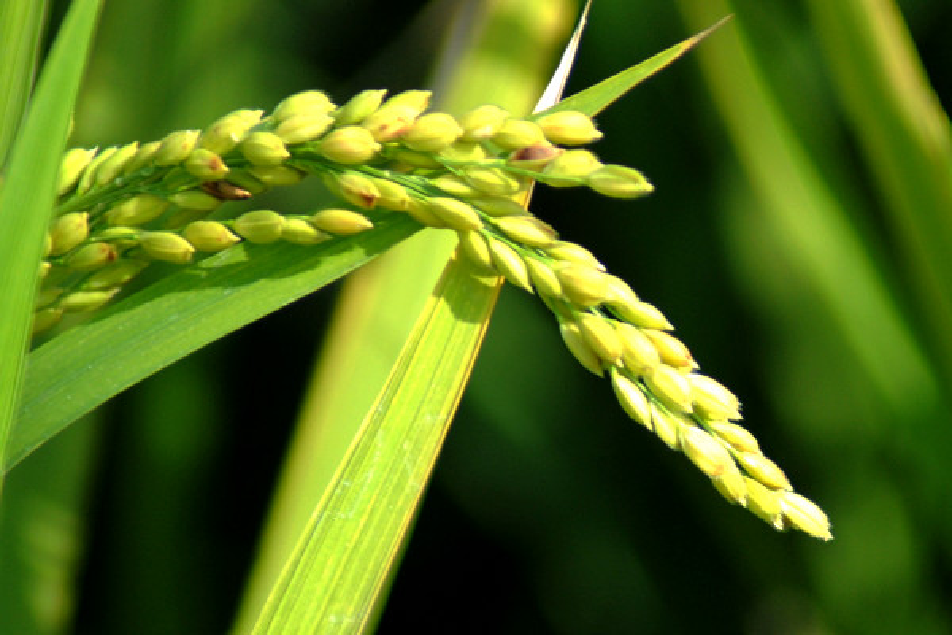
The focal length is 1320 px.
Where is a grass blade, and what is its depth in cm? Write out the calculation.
Pixel: (164, 316)
Endpoints: (21, 405), (408, 218)
Apparent size = √((408 − 21)² + (405 − 218)²) = 430 px
Physical size ≈ 5.1 cm
Distance from the camera = focal length × physical size ÷ apparent size = 1320 × 5.1 ÷ 430 = 15.7 cm
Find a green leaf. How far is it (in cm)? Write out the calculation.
Pixel: (384, 469)
Endpoints: (305, 631), (479, 278)
Apparent size = √((479 − 305)² + (631 − 278)²) = 394 px
Physical size ≈ 4.5 cm
Distance from the camera = focal length × physical size ÷ apparent size = 1320 × 4.5 ÷ 394 = 15.1 cm
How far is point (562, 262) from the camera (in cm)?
14.8
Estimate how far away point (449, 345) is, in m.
0.159
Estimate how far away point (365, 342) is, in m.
0.189
